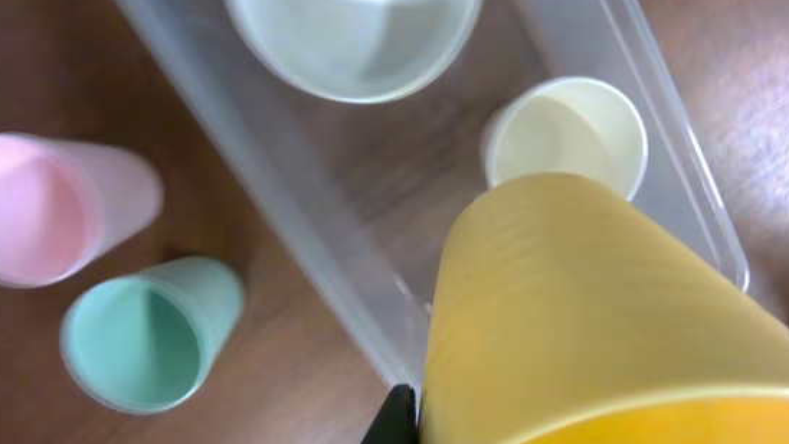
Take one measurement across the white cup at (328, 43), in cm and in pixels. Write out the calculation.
Real size ≈ 10.7 cm
Endpoints: (246, 43), (464, 43)
Apparent size = 464 - 246 = 218 px
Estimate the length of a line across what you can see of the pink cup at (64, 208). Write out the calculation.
Real size ≈ 7.1 cm
Endpoints: (64, 141), (64, 277)
Apparent size = 277 - 141 = 136 px
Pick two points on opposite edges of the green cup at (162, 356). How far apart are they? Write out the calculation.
Real size ≈ 7.7 cm
Endpoints: (138, 274), (177, 404)
Apparent size = √((177 - 138)² + (404 - 274)²) = 136 px
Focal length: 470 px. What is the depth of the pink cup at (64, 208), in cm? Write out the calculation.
Depth = focal length × real size / apparent size = 470 × 7.1 / 136 = 24.5 cm
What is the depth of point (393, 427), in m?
0.073
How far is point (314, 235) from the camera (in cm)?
32.4
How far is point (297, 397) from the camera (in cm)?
35.4
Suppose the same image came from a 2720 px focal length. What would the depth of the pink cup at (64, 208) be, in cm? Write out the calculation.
Depth = focal length × real size / apparent size = 2720 × 7.1 / 136 = 142.0 cm
